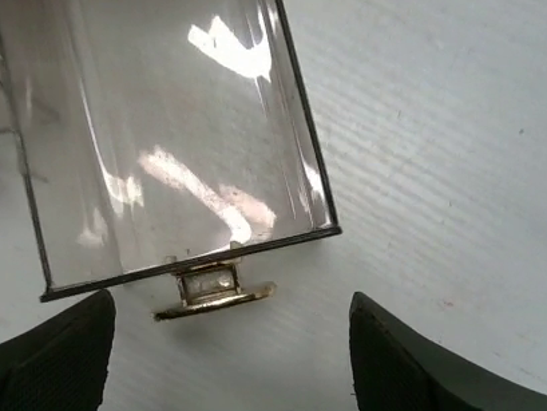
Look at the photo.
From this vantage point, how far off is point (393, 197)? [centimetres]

19.4 centimeters

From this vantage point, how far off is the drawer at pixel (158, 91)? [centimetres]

20.3 centimeters

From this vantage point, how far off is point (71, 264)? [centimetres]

19.6 centimeters

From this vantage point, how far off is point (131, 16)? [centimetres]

20.7 centimeters

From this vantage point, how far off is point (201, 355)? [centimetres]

19.0 centimeters

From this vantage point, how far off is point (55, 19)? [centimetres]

20.7 centimeters

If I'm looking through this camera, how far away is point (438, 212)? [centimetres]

19.3 centimeters

